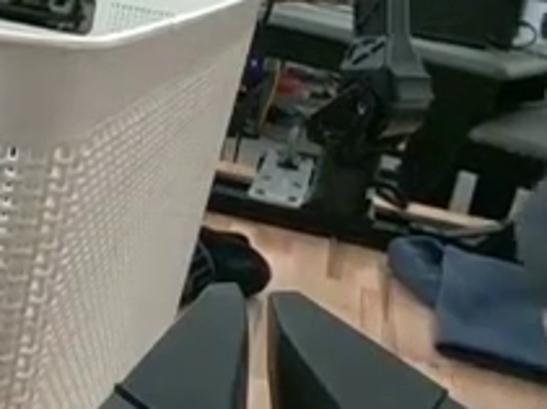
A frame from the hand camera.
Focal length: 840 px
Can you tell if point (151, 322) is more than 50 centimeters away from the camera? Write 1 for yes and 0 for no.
0
